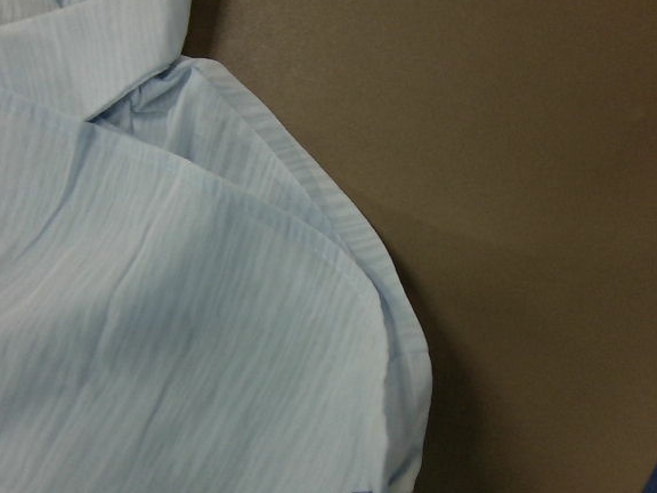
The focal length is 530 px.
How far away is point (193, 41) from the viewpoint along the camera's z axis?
8.71 inches

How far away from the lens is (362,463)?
17.5 cm

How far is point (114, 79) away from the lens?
0.217 metres

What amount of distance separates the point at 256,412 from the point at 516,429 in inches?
3.76

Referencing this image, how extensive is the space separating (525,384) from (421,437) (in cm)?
4.4

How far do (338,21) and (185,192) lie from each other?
0.090 m

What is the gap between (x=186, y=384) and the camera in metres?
0.210

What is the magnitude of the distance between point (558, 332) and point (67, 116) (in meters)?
0.214

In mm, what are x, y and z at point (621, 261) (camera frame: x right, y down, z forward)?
(99, 5, 179)

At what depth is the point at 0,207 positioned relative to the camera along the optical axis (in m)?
0.234

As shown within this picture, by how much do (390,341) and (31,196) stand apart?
0.168 m

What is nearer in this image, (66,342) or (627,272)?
(627,272)

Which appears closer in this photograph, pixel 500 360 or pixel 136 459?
pixel 500 360

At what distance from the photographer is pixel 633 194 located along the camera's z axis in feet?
0.585

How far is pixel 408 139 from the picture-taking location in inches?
7.79

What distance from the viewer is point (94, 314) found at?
20.9cm

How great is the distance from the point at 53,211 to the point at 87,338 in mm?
59

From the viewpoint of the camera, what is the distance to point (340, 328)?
19.4cm

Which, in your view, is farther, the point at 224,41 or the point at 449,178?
the point at 224,41

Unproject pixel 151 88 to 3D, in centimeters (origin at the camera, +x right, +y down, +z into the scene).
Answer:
(-7.2, -6.4, 21.4)

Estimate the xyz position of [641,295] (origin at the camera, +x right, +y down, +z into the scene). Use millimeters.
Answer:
(105, 16, 177)
